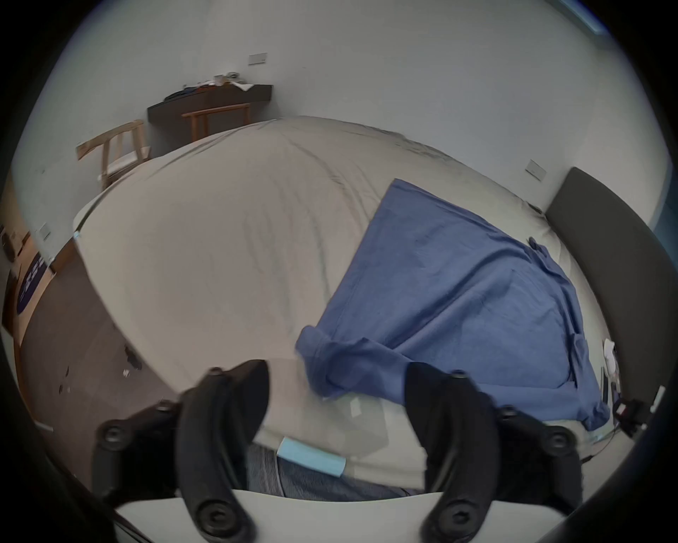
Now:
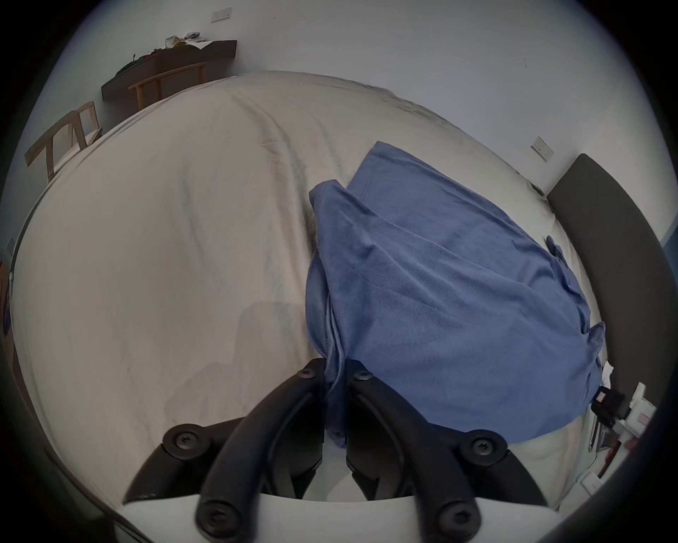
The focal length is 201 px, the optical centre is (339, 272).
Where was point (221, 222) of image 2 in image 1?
[325, 212]
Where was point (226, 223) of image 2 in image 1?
[328, 212]
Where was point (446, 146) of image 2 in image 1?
[445, 179]
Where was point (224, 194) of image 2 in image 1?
[321, 200]
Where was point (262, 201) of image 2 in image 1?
[343, 205]
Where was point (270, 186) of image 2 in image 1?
[345, 199]
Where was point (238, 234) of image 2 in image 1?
[336, 217]
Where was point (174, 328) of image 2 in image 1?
[312, 246]
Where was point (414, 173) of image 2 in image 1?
[419, 197]
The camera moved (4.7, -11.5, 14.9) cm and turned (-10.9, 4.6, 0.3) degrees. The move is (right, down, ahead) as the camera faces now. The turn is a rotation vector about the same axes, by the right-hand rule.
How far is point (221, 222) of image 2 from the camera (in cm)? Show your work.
Match in image 1: (325, 212)
Lens distortion: too large to triangulate
Estimated depth ≈ 14.0 cm
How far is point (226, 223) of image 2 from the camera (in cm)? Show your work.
Match in image 1: (328, 212)
Lens distortion: too large to triangulate
Estimated depth ≈ 14.1 cm
